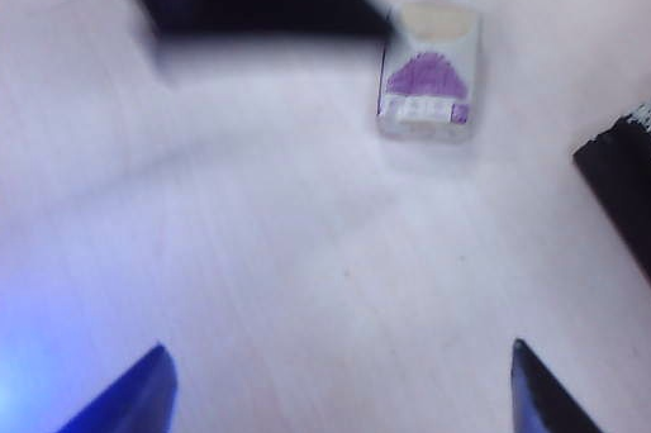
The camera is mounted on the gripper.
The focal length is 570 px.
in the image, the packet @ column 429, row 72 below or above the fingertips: above
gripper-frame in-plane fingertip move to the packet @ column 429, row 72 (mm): 19 right / 55 down
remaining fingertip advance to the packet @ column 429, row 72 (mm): 225
